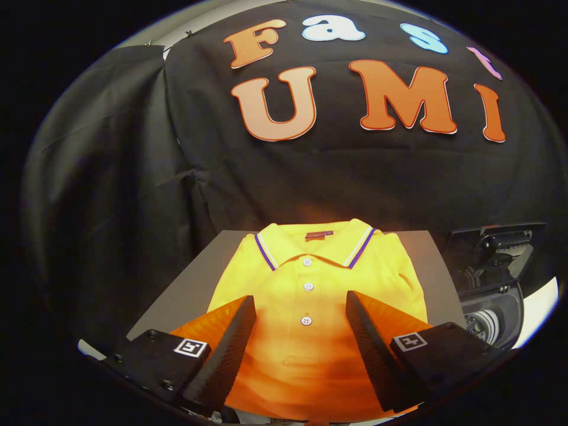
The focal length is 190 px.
Judging from the image, how far is pixel (141, 183) from pixel (410, 204)?
A. 234 cm
B. 359 cm
C. 99 cm
D. 152 cm
Answer:
C
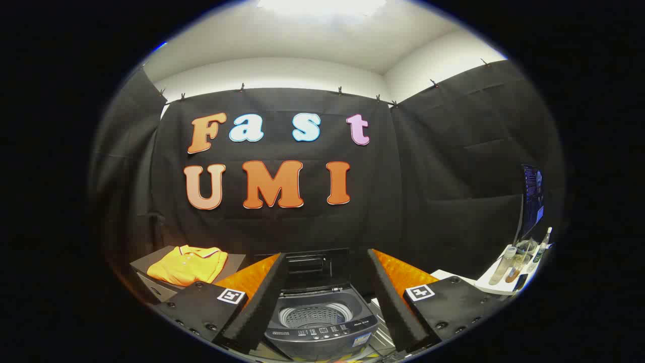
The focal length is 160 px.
Judging from the image, how far is pixel (310, 91) from the dark-trimmed collar seen at (211, 251)?
A. 139 cm
B. 245 cm
C. 433 cm
Answer:
A
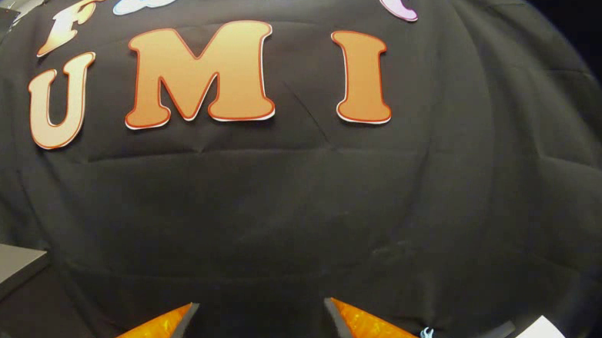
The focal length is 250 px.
Judging from the image, how far is pixel (440, 54) from pixel (268, 34)?
A. 124 cm
B. 87 cm
C. 61 cm
Answer:
C
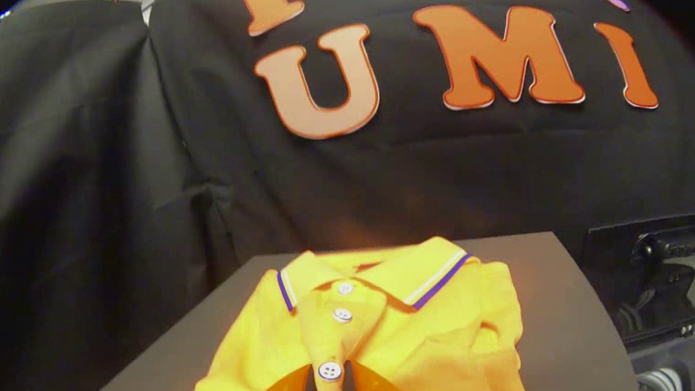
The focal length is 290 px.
Judging from the image, how far is pixel (135, 308) from pixel (254, 154)?
A. 26 cm
B. 54 cm
C. 112 cm
Answer:
B
